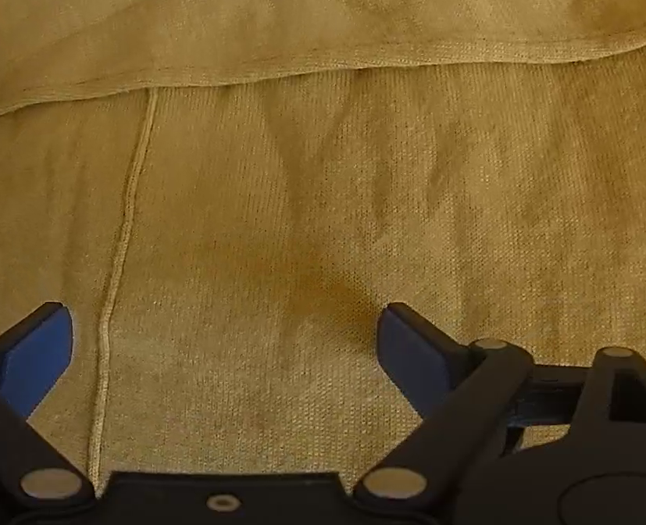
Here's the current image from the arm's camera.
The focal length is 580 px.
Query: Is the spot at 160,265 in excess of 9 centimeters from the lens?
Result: yes
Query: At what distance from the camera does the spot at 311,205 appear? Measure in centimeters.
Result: It's about 17.4 centimeters away.
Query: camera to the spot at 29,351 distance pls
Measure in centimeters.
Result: Close to 10.6 centimeters.
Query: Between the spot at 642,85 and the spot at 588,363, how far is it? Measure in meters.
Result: That's roughly 0.087 meters.
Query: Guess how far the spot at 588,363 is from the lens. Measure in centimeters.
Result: I'd say 14.7 centimeters.
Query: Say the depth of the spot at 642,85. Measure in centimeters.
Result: About 16.0 centimeters from the camera.
